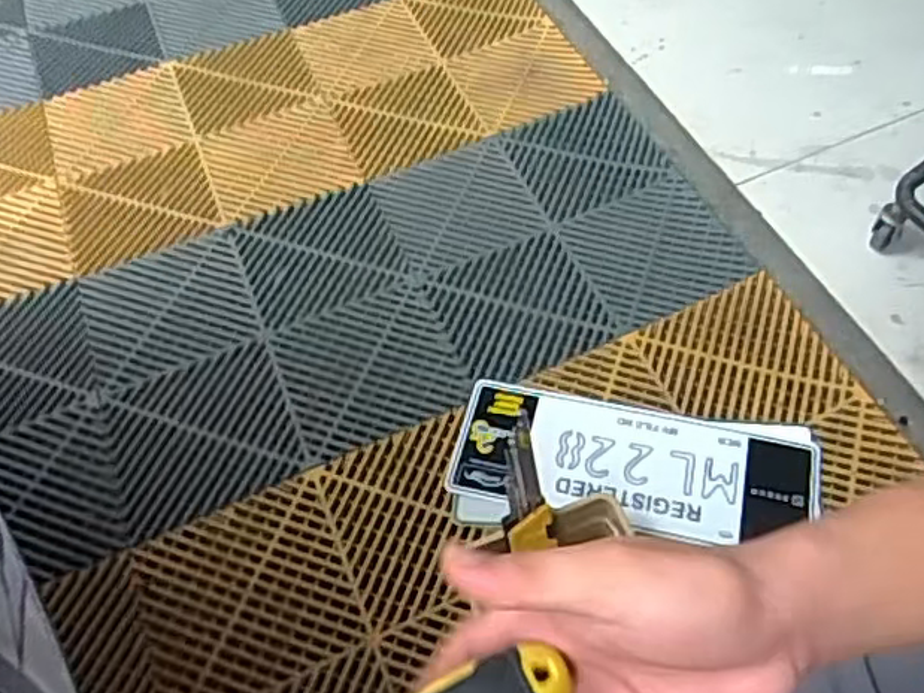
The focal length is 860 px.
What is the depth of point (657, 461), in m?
0.93
